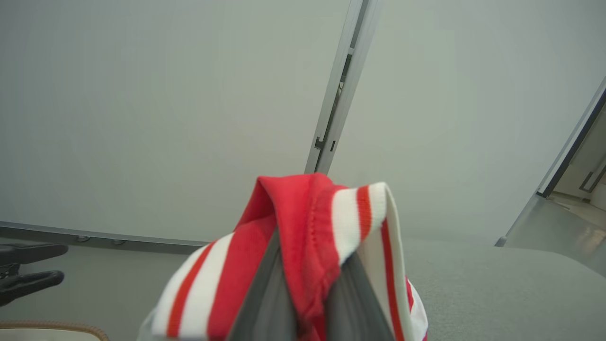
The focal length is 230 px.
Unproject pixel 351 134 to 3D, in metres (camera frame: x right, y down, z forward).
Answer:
(0.147, -0.108, 0.706)

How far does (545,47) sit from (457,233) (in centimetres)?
72.0

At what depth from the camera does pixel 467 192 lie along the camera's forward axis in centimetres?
87.7

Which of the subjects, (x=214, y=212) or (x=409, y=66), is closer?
(x=409, y=66)

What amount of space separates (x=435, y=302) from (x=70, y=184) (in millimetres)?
916

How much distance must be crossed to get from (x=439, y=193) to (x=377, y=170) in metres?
0.287

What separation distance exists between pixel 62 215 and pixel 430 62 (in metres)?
1.162

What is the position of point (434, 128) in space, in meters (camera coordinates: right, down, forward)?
(0.425, -0.135, 0.743)

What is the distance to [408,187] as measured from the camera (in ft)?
2.699

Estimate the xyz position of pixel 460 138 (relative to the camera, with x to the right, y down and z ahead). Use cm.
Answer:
(53.3, -10.6, 77.5)

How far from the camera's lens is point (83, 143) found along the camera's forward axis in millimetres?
586

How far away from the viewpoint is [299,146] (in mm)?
700

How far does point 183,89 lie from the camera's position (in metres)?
0.581

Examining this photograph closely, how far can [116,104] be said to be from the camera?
1.859 feet

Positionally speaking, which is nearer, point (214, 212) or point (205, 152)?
point (205, 152)

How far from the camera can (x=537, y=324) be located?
14.67 inches

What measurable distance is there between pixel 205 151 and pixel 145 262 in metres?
0.406

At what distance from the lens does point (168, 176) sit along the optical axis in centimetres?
66.3

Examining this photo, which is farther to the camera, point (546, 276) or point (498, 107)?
point (498, 107)

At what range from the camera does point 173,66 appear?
557 mm

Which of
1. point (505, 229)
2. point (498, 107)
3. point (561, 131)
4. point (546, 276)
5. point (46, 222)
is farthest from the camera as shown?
point (505, 229)

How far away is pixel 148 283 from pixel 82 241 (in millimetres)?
289

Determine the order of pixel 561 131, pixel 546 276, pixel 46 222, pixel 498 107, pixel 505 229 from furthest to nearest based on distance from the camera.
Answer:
pixel 505 229 → pixel 561 131 → pixel 498 107 → pixel 46 222 → pixel 546 276
